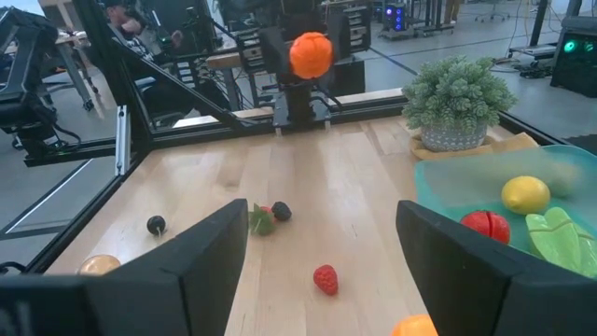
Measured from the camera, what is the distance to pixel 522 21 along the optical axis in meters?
4.38

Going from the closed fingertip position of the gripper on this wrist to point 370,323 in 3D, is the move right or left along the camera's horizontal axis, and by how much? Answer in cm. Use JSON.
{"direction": "right", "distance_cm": 5.4}

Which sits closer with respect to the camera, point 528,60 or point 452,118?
point 452,118

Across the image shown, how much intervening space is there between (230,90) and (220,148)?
152.6 cm

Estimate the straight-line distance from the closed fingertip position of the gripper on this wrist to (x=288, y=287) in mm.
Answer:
230

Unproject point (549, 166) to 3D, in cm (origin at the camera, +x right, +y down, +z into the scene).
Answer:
(30.3, 0.2, 35.8)

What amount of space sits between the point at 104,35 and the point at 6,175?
3.25 metres

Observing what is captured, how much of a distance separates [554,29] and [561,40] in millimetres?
970

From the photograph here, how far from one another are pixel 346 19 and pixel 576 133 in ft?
9.02

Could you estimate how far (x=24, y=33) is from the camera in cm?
62.9

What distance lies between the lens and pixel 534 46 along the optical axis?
368.1cm

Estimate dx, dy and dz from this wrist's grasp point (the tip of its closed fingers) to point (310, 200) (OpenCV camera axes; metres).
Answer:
(0.007, 0.033, 0.330)

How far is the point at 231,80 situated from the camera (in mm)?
2042

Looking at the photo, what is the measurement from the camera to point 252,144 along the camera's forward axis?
2.100 ft

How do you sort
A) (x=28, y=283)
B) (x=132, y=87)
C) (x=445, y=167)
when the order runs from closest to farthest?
(x=28, y=283) → (x=445, y=167) → (x=132, y=87)

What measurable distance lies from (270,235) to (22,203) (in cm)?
281.6

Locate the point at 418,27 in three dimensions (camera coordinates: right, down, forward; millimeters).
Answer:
(1949, -2226, 4836)

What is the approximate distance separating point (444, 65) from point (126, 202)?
54.7 centimetres

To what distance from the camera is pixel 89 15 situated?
546mm

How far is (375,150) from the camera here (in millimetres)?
542

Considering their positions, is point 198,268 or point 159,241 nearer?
point 198,268

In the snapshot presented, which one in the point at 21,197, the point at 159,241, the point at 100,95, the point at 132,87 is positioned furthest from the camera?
the point at 100,95

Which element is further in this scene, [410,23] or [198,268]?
[410,23]

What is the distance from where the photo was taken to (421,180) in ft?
1.11

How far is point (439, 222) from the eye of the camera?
0.09 meters

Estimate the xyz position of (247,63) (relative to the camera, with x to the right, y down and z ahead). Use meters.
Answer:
(-0.072, -0.144, 0.428)

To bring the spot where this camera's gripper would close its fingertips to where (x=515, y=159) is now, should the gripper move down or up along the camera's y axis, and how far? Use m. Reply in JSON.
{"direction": "up", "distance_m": 0.026}
